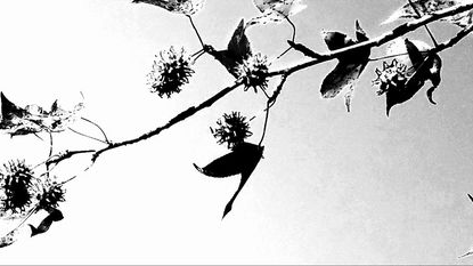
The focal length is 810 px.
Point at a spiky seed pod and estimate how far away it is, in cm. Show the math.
Position in the image: (16, 185)
Edge pixels: (15, 160), (18, 211)
Apparent size = √((18 - 15)² + (211 - 160)²) = 51 px
Physical size ≈ 3.5 cm
Distance from the camera = focal length · physical size / apparent size = 810 · 3.5 / 51 = 55.6 cm
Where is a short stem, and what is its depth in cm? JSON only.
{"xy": [417, 14], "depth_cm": 51.1}
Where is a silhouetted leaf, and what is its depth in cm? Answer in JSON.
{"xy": [32, 119], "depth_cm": 54.5}
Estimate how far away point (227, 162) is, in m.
0.505
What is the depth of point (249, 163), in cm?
50.6
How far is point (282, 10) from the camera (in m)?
0.533
